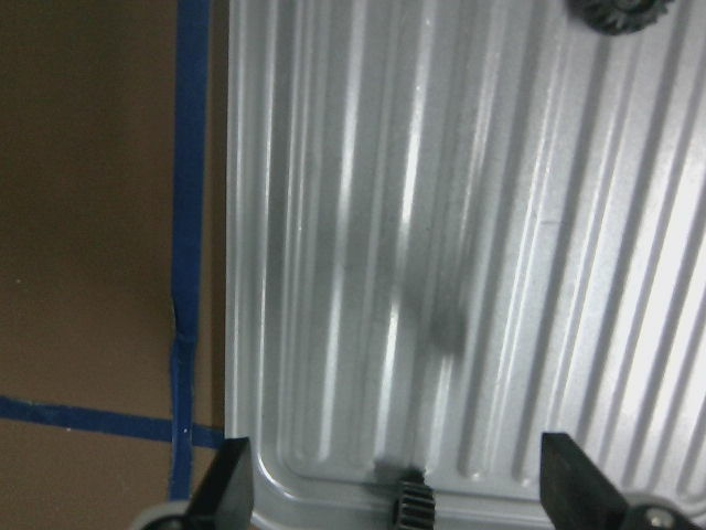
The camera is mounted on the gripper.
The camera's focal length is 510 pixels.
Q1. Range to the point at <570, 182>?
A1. 162 mm.

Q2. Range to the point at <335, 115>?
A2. 160 mm.

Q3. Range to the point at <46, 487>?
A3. 210 mm.

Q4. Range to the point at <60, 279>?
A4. 183 mm.

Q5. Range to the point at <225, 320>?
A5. 181 mm.

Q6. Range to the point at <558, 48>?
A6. 151 mm.

